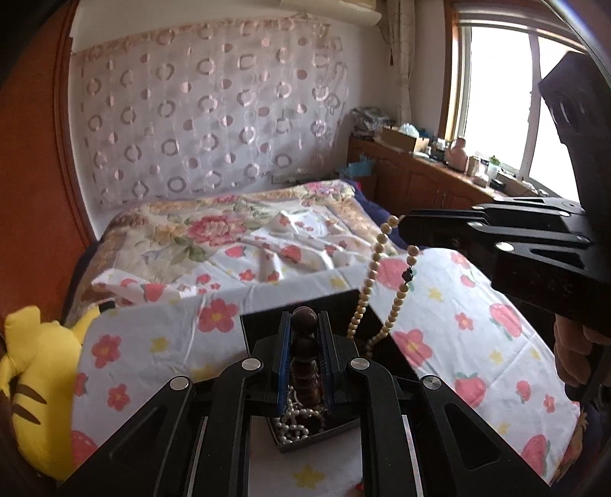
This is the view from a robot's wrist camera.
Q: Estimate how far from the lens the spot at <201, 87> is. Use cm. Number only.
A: 128.8
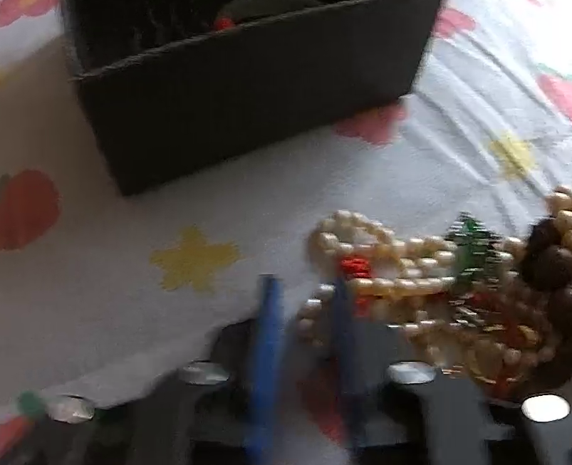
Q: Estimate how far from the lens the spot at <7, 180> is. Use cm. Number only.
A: 14.9
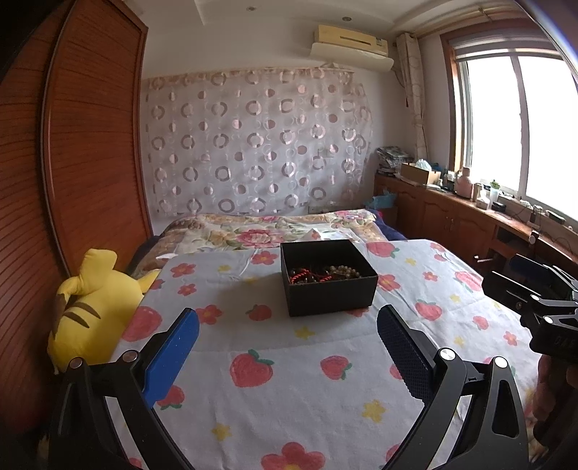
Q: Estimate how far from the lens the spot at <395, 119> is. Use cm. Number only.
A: 198.7
